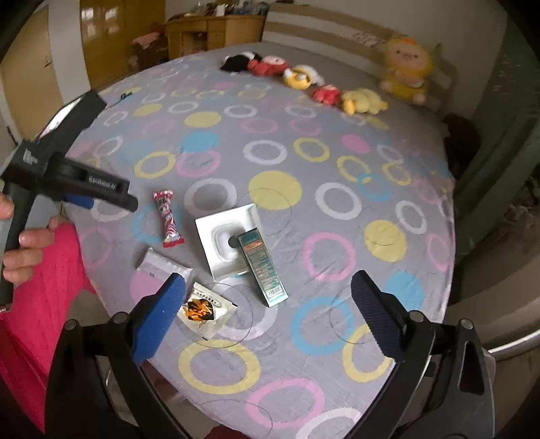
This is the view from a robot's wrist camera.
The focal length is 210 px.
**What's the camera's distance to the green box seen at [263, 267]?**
11.8 in

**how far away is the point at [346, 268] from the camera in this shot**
13.9 in

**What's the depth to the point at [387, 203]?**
18.1 in

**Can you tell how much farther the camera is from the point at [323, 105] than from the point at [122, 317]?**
26.7 in

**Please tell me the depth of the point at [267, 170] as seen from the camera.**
18.7 in

